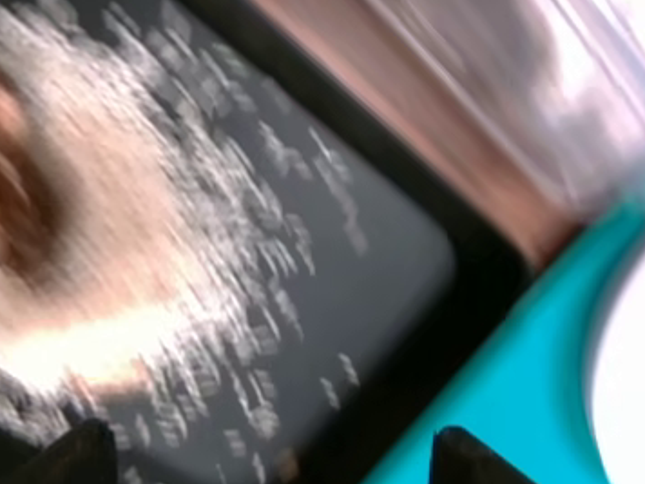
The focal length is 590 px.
Find the depth of the point at (377, 198). [centimeters] -> 23.1 centimetres.
distance camera the point at (95, 314)
[centimeters] -> 21.2 centimetres.
Which is closer: the point at (616, 64), the point at (145, 372)? -> The point at (616, 64).
Between the point at (145, 372) and the point at (321, 263), how far is it, in centimeters? -> 8.1 centimetres.
Which is the closer of the two, the point at (77, 164) or the point at (321, 263)? -> The point at (77, 164).
Find the distance between the point at (49, 298) and the camera. [centimeters] -> 20.6 centimetres.
Distance of the point at (95, 314) relative to the point at (49, 298), in centimeters? -> 1.7 centimetres.
